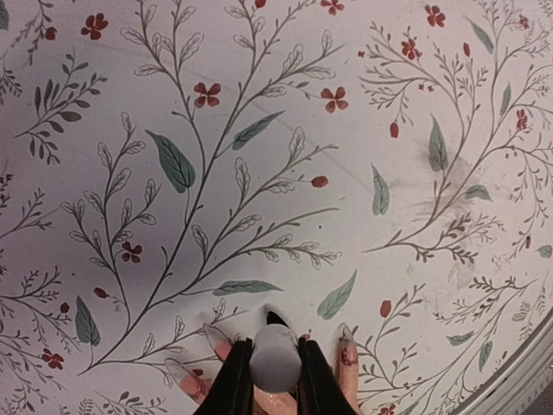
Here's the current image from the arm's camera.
lens-to-surface at (197, 314) distance: 6 in.
the surface at (263, 47) distance from viewpoint: 5 in.
sensor-to-surface at (193, 85) distance: 5 in.
the surface at (388, 83) distance from viewpoint: 5 in.
range to the surface at (305, 226): 6 in.
